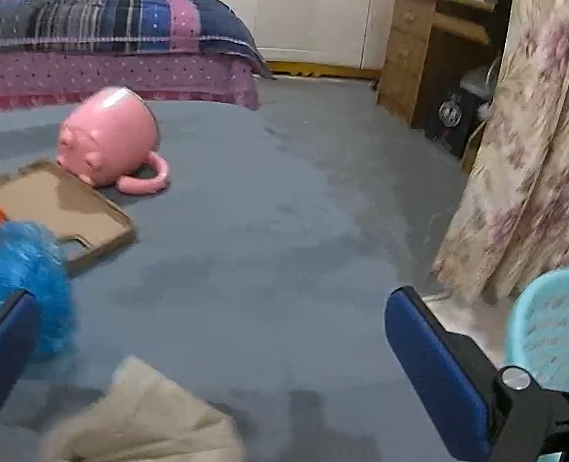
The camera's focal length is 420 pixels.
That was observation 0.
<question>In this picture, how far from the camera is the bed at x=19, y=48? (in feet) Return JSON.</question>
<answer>{"answer_ft": 3.1}</answer>
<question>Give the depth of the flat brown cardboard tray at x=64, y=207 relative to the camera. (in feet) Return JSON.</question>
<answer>{"answer_ft": 1.0}</answer>
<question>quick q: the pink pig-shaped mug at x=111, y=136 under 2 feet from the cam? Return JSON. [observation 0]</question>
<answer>{"answer": true}</answer>
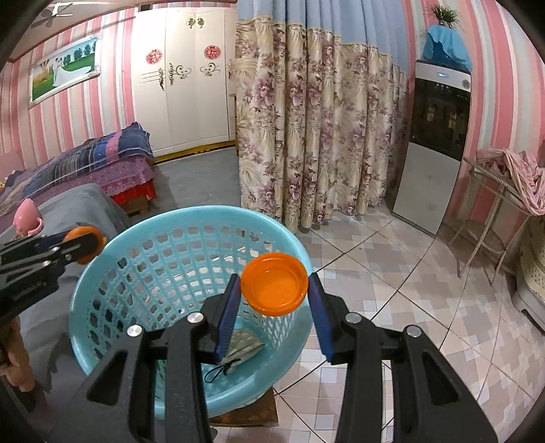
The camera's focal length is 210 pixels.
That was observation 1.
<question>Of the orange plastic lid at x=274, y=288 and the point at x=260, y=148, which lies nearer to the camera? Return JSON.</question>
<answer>{"answer": "orange plastic lid at x=274, y=288"}</answer>
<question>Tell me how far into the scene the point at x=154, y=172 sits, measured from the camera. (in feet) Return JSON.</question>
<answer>{"answer_ft": 6.5}</answer>
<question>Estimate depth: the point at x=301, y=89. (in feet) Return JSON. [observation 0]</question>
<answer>{"answer_ft": 8.0}</answer>
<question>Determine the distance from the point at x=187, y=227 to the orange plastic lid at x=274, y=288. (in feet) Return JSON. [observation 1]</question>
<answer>{"answer_ft": 0.6}</answer>
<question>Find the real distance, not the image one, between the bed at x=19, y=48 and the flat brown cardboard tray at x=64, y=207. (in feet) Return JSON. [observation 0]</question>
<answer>{"answer_ft": 3.2}</answer>
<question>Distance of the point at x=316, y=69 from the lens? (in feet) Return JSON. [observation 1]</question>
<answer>{"answer_ft": 2.0}</answer>
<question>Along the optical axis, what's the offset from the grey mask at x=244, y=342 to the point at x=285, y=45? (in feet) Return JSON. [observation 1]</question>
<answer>{"answer_ft": 0.8}</answer>
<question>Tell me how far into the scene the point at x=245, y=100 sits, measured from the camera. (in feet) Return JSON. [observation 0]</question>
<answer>{"answer_ft": 3.9}</answer>
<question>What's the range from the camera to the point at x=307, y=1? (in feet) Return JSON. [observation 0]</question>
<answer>{"answer_ft": 7.9}</answer>
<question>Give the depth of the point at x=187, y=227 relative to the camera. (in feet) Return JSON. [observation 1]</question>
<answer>{"answer_ft": 0.9}</answer>
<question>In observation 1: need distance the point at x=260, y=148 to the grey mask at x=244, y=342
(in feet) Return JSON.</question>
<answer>{"answer_ft": 2.0}</answer>
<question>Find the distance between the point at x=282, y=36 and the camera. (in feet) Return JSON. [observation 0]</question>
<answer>{"answer_ft": 8.2}</answer>
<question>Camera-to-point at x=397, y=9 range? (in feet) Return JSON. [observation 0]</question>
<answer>{"answer_ft": 6.7}</answer>
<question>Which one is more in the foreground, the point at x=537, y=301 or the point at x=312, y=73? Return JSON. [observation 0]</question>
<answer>{"answer": "point at x=537, y=301"}</answer>
